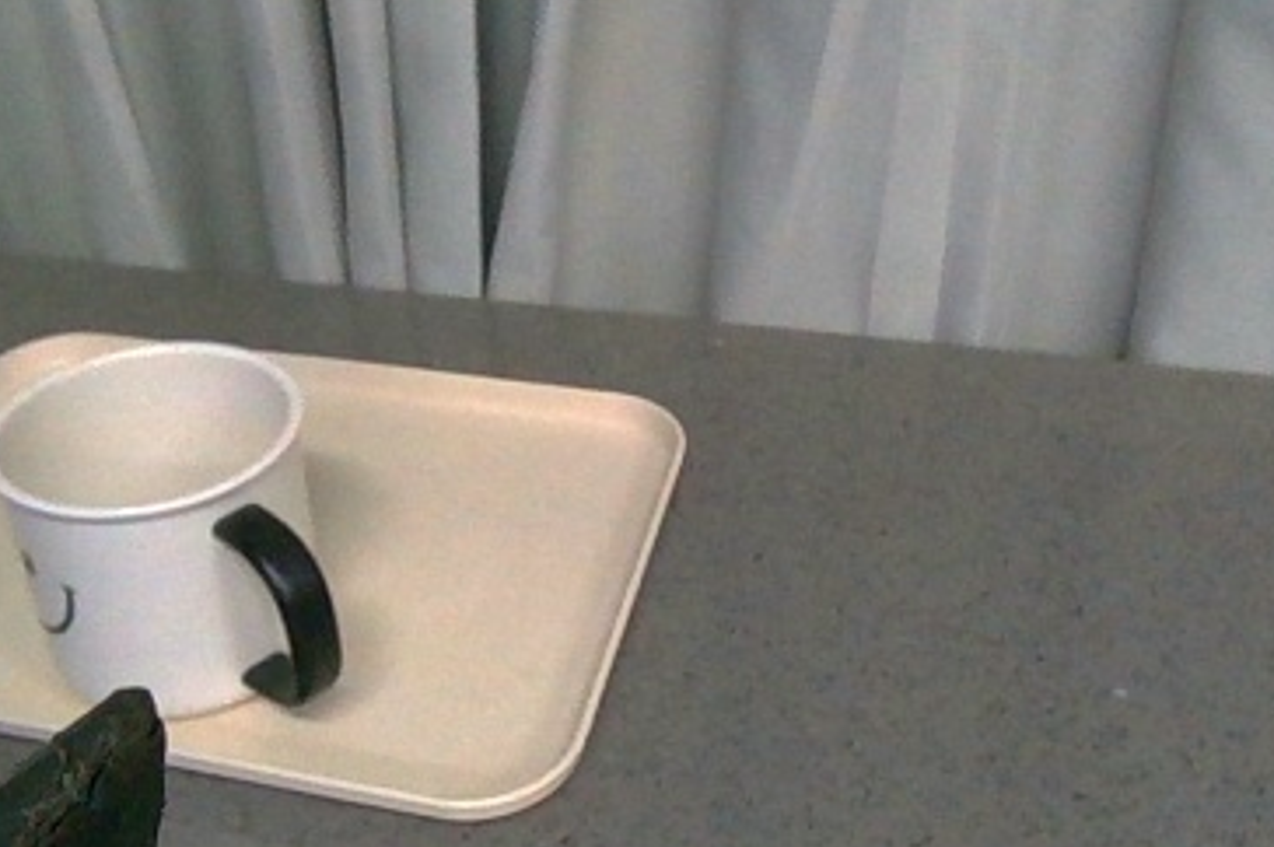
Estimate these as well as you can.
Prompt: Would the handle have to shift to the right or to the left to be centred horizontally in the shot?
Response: Right

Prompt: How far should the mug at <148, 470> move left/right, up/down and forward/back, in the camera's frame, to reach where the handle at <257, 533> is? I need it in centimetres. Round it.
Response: 5 centimeters right, 2 centimeters down, 7 centimeters back

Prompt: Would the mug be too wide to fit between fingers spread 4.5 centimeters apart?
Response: Yes

